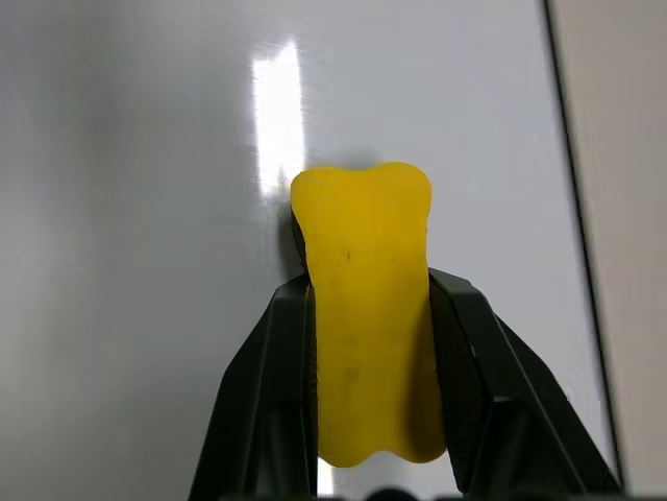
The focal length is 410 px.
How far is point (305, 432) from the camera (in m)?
0.06
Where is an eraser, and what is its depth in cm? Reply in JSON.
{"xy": [365, 303], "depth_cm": 8.7}
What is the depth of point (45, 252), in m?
0.10
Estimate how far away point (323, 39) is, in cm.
13.0
